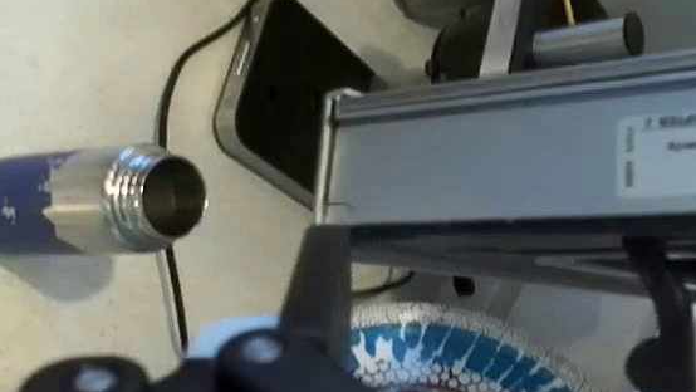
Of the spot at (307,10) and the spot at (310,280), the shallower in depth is the spot at (310,280).
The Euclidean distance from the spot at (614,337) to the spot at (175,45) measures 22.5 inches.
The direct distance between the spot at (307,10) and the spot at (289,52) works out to 3.6 inches.
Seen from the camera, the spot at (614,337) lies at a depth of 40.4 inches.
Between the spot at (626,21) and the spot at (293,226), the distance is 17.1 inches.
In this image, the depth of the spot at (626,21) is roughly 27.2 inches.
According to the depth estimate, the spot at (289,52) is 37.8 inches from the camera.
